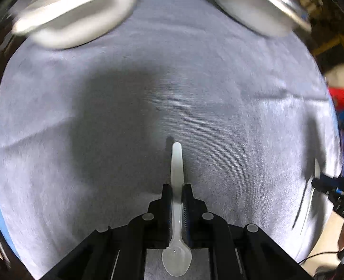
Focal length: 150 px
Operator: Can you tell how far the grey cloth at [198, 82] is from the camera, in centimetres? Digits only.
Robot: 18.6
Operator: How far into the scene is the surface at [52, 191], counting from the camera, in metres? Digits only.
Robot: 0.136
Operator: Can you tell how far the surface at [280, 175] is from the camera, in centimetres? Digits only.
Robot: 19.4
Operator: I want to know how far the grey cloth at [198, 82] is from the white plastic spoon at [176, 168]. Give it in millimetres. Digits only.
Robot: 119
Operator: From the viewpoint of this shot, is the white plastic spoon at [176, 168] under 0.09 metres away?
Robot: No.
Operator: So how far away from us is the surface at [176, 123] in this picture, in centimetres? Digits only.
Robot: 17.4
